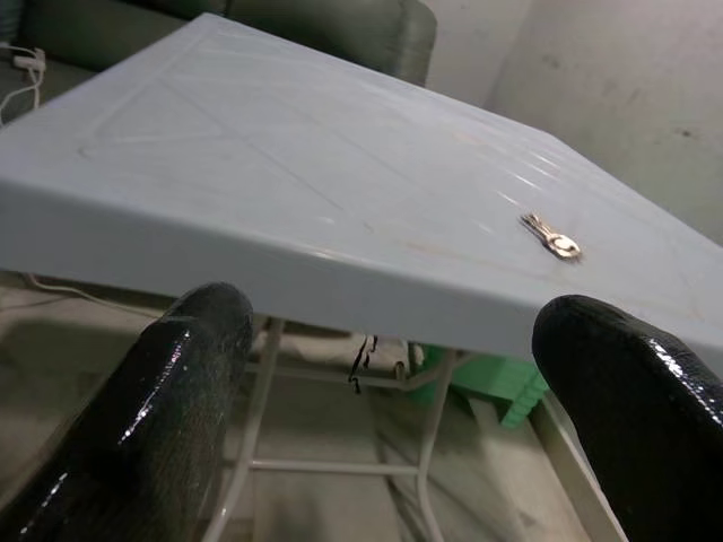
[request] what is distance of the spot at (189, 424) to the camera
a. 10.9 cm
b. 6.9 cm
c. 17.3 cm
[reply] b
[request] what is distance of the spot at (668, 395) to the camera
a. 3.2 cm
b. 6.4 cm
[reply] b
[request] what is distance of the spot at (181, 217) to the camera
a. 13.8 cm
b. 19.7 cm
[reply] b
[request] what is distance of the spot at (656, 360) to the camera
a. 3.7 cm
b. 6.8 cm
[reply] b
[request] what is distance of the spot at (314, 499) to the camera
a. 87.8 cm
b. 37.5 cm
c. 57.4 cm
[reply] a
